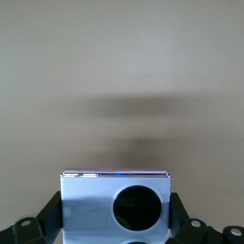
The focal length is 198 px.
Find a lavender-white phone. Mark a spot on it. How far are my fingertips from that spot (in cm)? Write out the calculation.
Where the fingertips would meet: pixel (117, 198), depth ≈ 16.4 cm
Lavender-white phone: pixel (115, 205), depth ≈ 12.8 cm
Ahead = object depth − fingertip depth = 12.8 − 16.4 = -3.6 cm
Right of the fingertips ≈ 0.1 cm
Down from the fingertips ≈ -0.9 cm
Straight-line distance = √(ahead² + right² + down²) = √((-3.6)² + 0.1² + (-0.9)²) = 3.7 cm
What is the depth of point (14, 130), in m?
0.300
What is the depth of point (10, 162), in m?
0.312
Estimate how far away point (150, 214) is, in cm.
12.8
